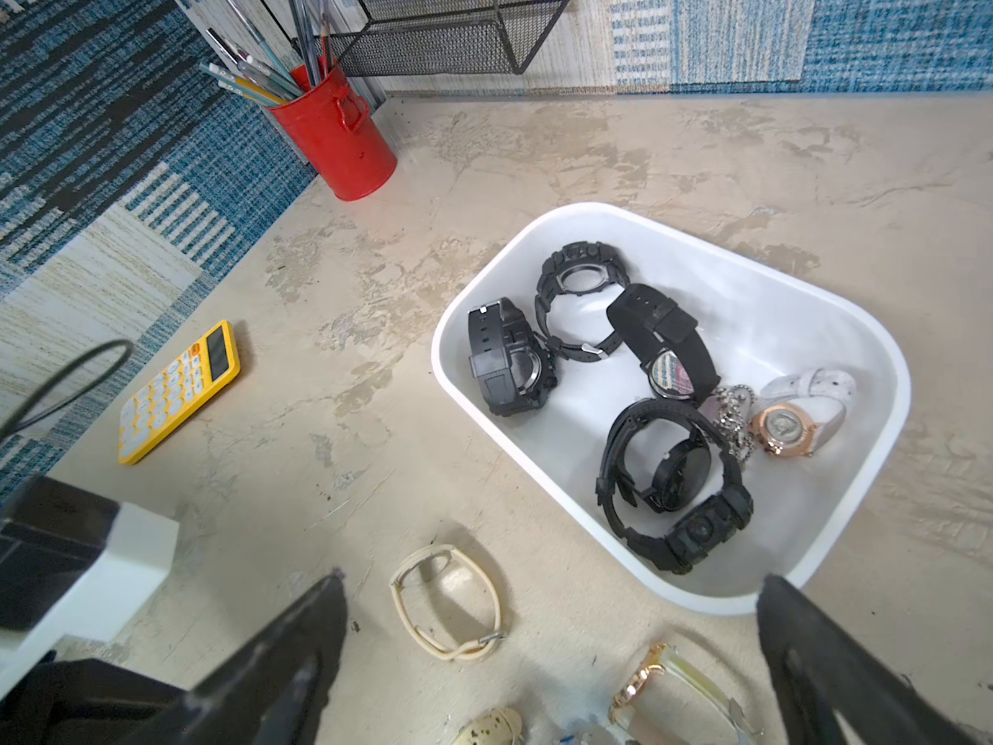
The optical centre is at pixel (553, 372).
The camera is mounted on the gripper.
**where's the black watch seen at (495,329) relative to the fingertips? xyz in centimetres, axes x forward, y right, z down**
16.9, -3.7, -7.4

